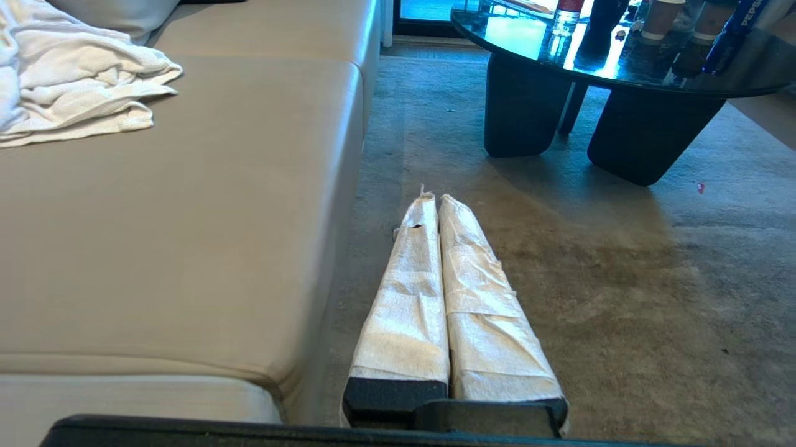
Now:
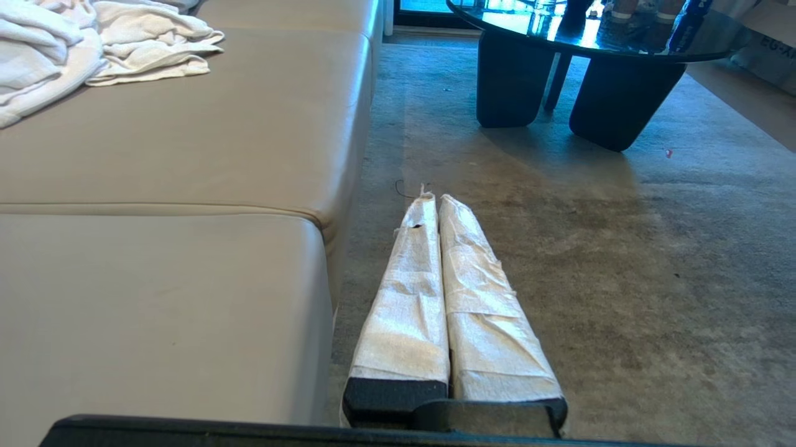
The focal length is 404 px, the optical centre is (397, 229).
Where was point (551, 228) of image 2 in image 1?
[573, 287]
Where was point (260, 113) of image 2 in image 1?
[209, 191]
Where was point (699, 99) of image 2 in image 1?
[728, 120]
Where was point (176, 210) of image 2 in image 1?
[57, 373]
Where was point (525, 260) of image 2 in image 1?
[544, 331]
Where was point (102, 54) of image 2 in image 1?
[17, 103]
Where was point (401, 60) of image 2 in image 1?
[401, 75]
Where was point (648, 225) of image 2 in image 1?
[685, 282]
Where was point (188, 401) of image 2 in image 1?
out of view
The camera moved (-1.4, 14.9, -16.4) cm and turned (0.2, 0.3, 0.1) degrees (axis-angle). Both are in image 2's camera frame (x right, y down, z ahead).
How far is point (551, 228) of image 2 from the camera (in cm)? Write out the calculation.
Match in image 1: (573, 287)
Lens distortion: small
With the camera's turn undone = (573, 287) rotated by (-0.2, -0.3, -0.1) degrees = (571, 288)
Disparity in y = 288 - 228 = 60 px
Pixels from centre = 288 - 229 = 59 px
Depth = (focal length * move down - pixels from centre * move ahead) / disparity = (404 * 14.9 - 59 * (-16.4)) / 60 = (6019.6 - (-967.6)) / 60 = 6987.2 / 60 = 116.5 cm
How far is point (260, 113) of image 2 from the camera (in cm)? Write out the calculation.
Match in image 1: (209, 191)
Lens distortion: small
With the camera's turn undone = (209, 191) rotated by (-0.2, -0.3, -0.1) degrees = (206, 193)
Disparity in y = 193 - 113 = 80 px
Pixels from centre = 193 - 229 = -36 px
Depth = (focal length * move down - pixels from centre * move ahead) / disparity = (404 * 14.9 - (-36) * (-16.4)) / 80 = (6019.6 - 590.4) / 80 = 5429.2 / 80 = 67.9 cm
